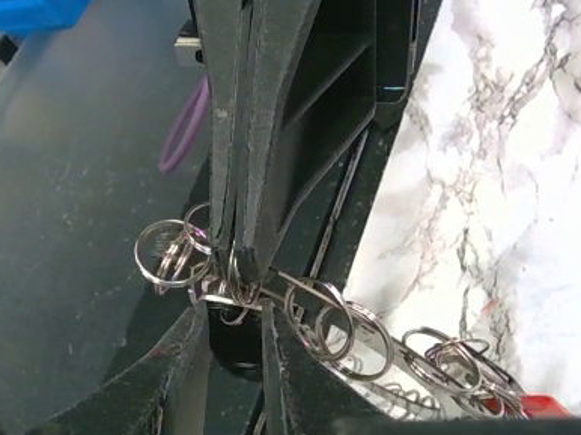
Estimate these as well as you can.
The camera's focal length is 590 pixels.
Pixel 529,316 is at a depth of 13.0 in.
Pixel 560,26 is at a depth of 17.1 in.
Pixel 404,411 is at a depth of 12.7 in.
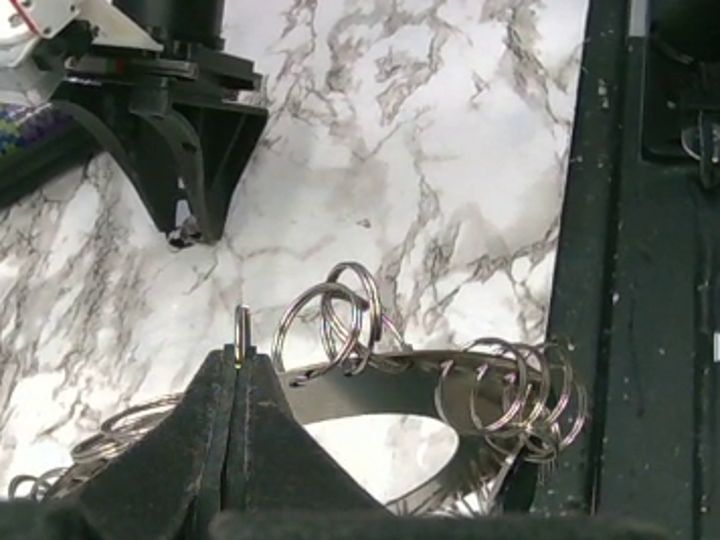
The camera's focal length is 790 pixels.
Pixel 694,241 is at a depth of 17.4 in.
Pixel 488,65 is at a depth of 21.1 in.
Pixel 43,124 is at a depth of 19.2 in.
